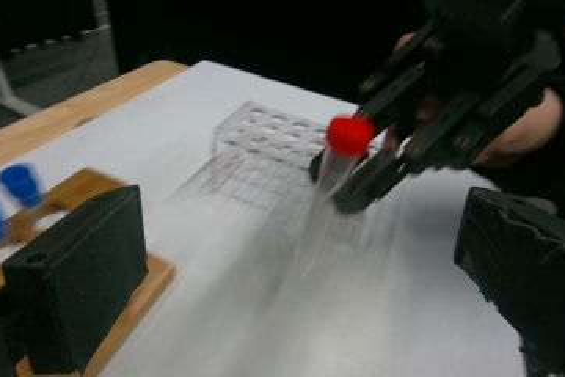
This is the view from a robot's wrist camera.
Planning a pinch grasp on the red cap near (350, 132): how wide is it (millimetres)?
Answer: 21 millimetres
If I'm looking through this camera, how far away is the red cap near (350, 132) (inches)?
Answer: 6.1 inches
